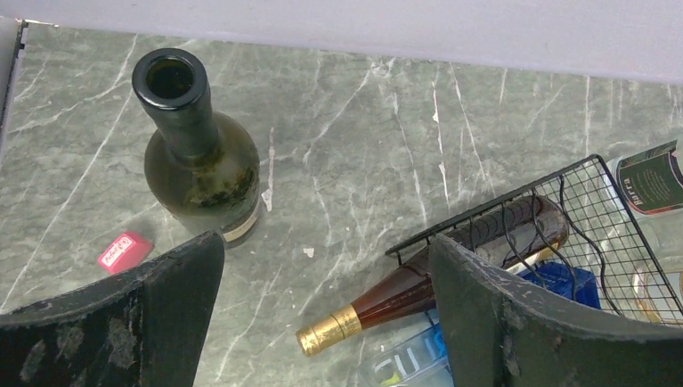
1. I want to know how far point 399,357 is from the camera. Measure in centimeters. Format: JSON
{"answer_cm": 42.7}
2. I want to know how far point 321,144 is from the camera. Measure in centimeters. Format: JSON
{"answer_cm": 47.8}
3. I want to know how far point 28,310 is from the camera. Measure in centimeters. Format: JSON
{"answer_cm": 7.4}
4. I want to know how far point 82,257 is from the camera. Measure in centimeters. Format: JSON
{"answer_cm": 38.9}
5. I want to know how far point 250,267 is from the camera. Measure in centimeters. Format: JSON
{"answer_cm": 42.2}
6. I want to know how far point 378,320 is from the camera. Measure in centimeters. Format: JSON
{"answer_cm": 38.6}
